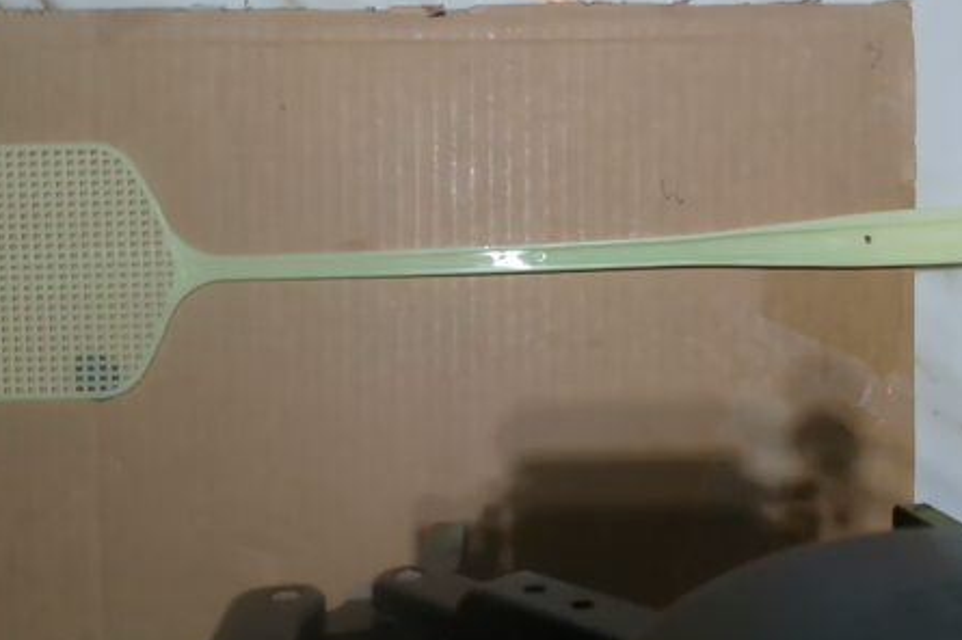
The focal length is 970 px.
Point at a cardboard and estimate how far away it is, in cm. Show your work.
Pixel: (599, 411)
Edges: (352, 13), (359, 582)
Apparent size = √((359 - 352)² + (582 - 13)²) = 569 px
Real size ≈ 24.6 cm
Distance = focal length · real size / apparent size = 970 · 24.6 / 569 = 41.9 cm
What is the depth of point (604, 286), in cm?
42.1
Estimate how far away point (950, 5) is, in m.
0.42
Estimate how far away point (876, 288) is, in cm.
42.1
